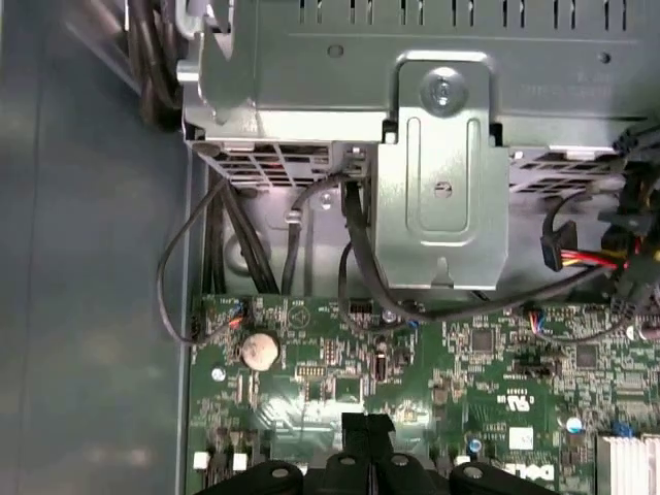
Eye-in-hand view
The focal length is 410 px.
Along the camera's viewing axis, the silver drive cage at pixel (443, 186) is 148 millimetres out.
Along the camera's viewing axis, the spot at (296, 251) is 244 millimetres out.
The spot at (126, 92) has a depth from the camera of 158 millimetres.
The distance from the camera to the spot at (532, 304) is 217 millimetres.
